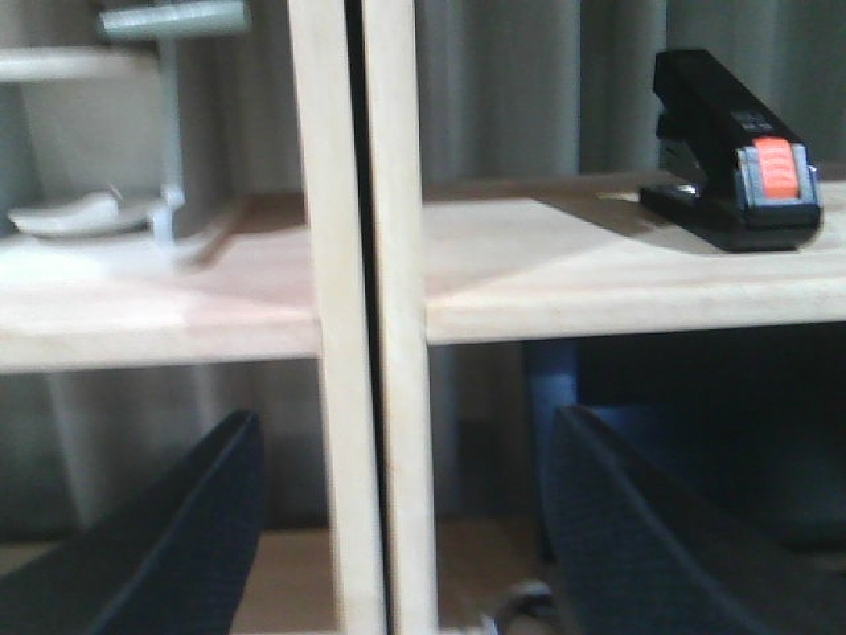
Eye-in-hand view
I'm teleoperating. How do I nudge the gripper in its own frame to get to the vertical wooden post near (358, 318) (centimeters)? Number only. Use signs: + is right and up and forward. [-1.7, -3.2, 13.0]
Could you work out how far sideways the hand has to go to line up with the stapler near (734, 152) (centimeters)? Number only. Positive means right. 16.1
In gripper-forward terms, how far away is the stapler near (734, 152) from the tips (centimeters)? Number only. 21.2
